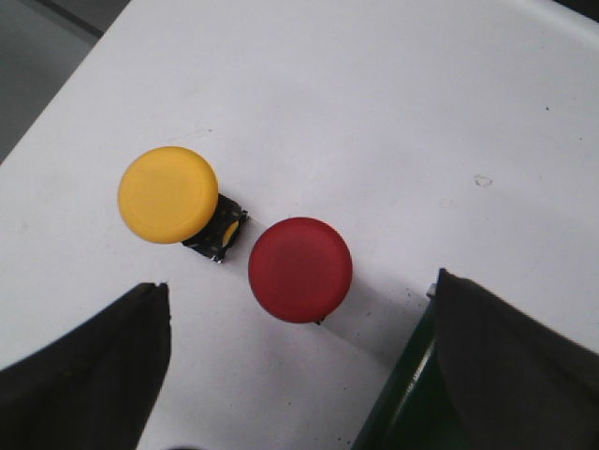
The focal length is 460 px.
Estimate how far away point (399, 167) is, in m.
0.25
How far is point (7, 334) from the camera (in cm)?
24.1
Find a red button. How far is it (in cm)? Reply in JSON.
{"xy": [300, 260], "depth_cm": 16.9}
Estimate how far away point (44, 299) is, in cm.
24.5
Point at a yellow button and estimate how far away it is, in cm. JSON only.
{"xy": [169, 187], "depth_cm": 17.7}
